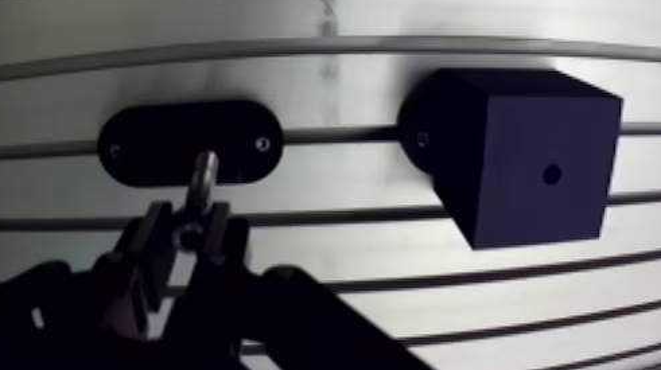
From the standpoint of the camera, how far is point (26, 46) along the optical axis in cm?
24.8

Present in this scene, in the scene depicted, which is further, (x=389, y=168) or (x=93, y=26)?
(x=389, y=168)

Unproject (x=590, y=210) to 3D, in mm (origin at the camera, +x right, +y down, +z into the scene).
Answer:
(131, 13, 237)

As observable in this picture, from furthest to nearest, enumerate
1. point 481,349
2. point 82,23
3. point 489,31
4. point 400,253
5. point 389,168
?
point 481,349 > point 400,253 > point 389,168 > point 489,31 > point 82,23

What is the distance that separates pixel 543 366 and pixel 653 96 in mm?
221

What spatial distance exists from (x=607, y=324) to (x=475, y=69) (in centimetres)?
24.6

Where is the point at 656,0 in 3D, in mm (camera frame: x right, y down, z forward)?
(212, -115, 268)

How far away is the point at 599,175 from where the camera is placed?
0.230m

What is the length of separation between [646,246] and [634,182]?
0.197 feet

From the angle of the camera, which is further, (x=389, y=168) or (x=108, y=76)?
(x=389, y=168)

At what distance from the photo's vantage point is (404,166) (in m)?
0.297

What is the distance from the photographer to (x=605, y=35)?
274 mm

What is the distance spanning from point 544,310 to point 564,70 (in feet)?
0.566

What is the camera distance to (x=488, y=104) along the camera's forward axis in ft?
0.699

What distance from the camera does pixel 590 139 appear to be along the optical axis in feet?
0.730

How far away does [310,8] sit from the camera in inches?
10.14

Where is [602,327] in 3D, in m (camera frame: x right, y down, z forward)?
(0.220, 0.114, 0.362)

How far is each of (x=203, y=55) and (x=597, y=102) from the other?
0.203 metres

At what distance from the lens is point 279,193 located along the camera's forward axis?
0.296 metres

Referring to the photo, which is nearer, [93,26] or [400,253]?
[93,26]

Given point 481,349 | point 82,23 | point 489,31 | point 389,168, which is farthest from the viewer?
point 481,349

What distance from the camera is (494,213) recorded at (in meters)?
0.232

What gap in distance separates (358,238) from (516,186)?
11.3 cm
